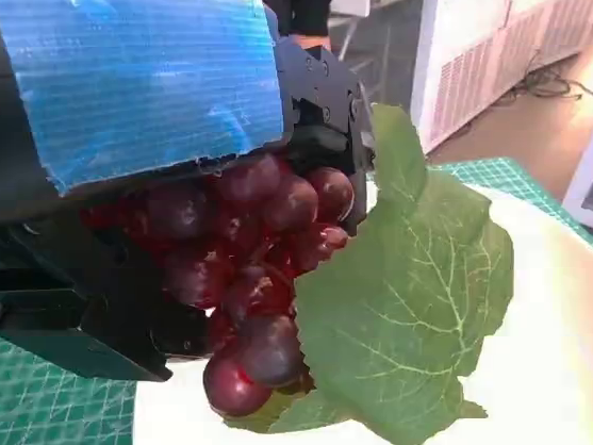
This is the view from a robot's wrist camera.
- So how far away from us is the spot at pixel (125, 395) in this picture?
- 0.23 m.
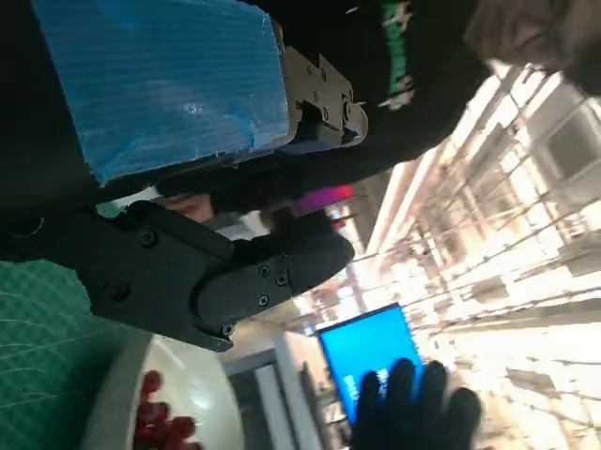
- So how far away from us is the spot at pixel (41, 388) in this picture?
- 0.25 m.
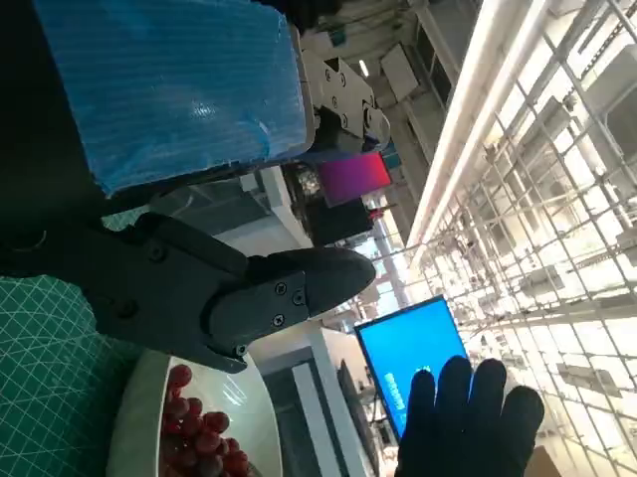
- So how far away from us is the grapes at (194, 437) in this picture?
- 0.32 m.
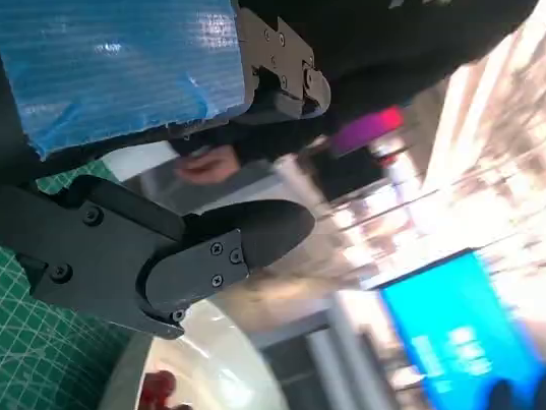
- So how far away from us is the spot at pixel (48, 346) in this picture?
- 0.25 m.
